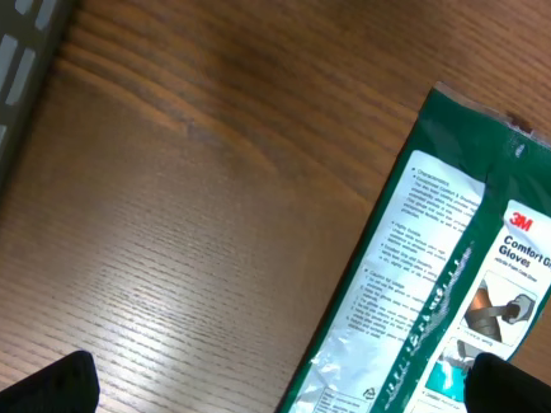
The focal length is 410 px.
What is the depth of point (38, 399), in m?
0.07
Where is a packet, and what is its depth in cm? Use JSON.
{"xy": [488, 205], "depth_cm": 25.5}
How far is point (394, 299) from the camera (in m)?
0.26
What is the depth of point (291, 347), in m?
0.27
